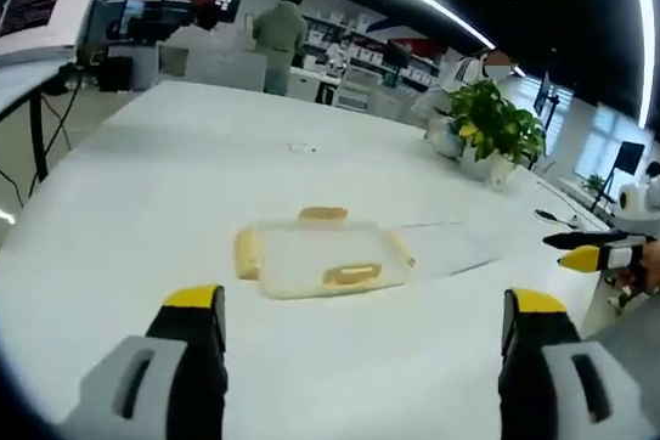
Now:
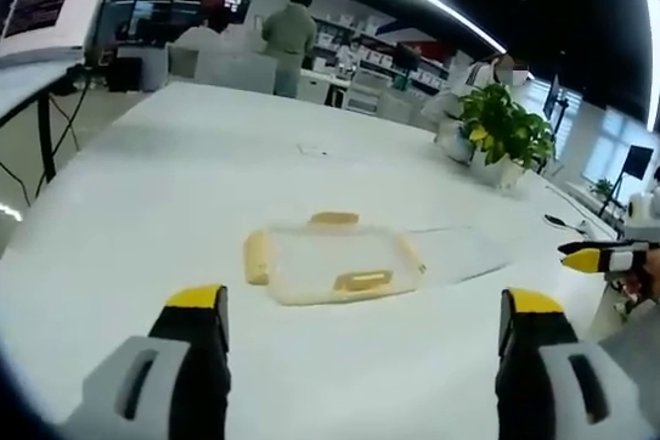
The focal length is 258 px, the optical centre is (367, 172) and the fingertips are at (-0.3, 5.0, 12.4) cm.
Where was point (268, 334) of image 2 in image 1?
[259, 328]
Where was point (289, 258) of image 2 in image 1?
[279, 253]
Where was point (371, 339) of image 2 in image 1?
[361, 332]
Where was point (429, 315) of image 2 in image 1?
[419, 308]
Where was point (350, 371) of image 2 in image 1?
[341, 364]
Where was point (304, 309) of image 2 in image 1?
[295, 303]
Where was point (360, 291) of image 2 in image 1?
[349, 284]
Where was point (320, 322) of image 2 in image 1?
[310, 316]
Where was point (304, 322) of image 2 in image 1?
[294, 316]
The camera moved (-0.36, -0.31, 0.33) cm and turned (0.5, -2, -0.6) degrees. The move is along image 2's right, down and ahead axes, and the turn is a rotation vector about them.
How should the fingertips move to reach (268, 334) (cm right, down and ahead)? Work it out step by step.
In image 1: (259, 328)
Lens distortion: too large to triangulate
Estimated depth ≈ 16.1 cm
Right of the camera ≈ -7.8 cm
Down from the camera ≈ 12.7 cm
Offset = (right, down, depth) - fingertips = (-7.8, 12.7, 16.1) - (-0.3, 5.0, 12.4) = (-7.5, 7.7, 3.7) cm
Between the fingers? no
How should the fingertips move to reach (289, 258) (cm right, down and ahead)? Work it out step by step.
In image 1: (279, 253)
Lens distortion: small
With the camera's turn undone = (279, 253) rotated by (-0.5, 2, 0.6) degrees = (288, 254)
Disparity in y = 254 - 258 = -4 px, too small to triangulate
Estimated depth ≈ 25.0 cm
Right of the camera ≈ -8.1 cm
Down from the camera ≈ 9.0 cm
Offset = (right, down, depth) - fingertips = (-8.1, 9.0, 25.0) - (-0.3, 5.0, 12.4) = (-7.8, 4.0, 12.6) cm
Between the fingers? no
